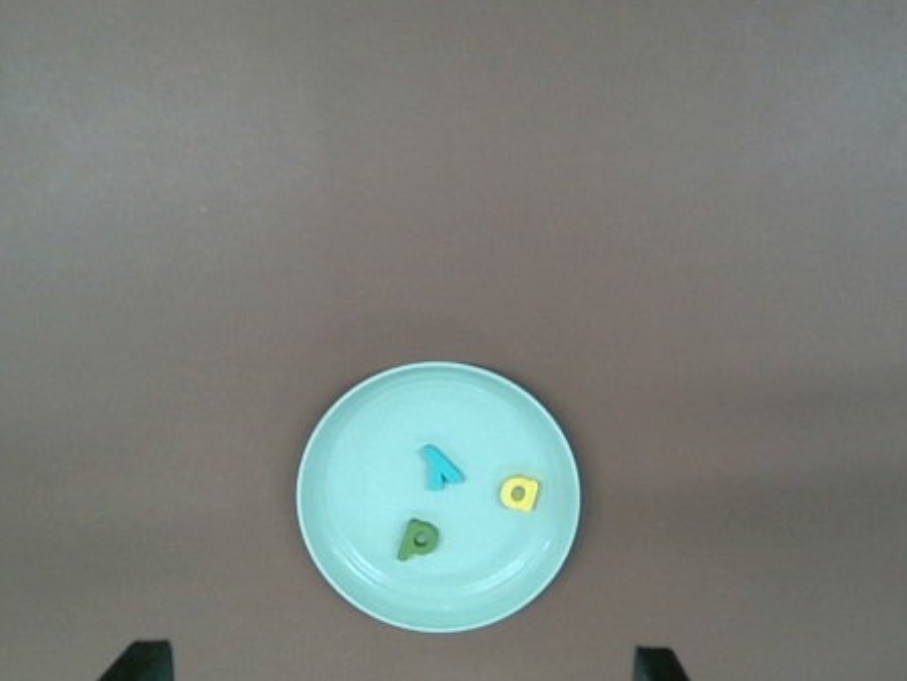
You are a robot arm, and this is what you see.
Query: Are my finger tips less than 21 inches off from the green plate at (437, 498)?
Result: Yes.
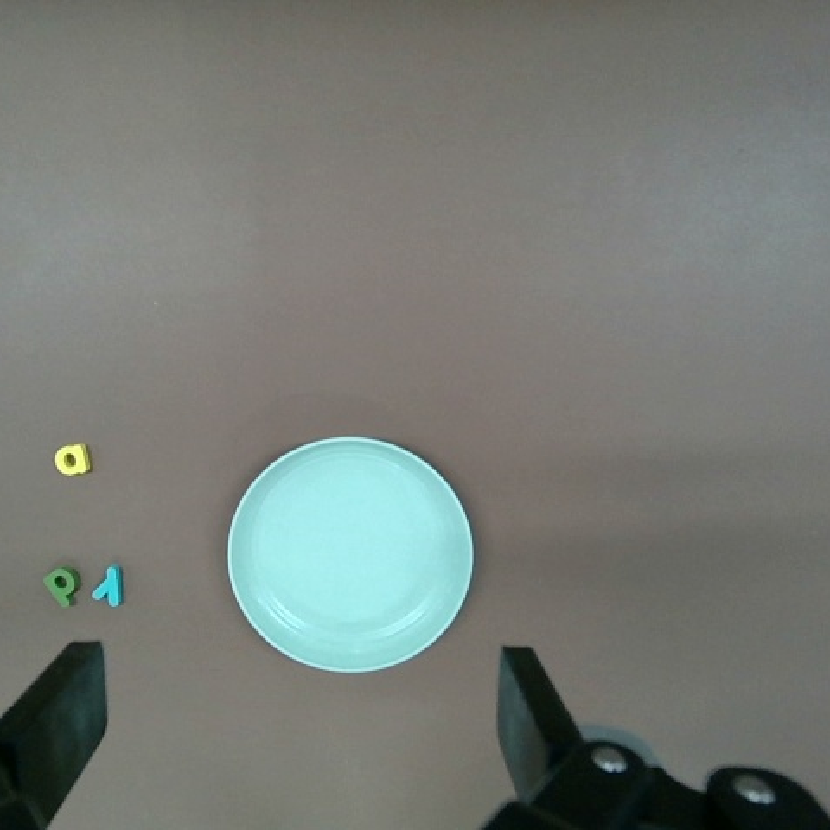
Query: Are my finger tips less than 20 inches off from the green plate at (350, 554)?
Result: Yes.
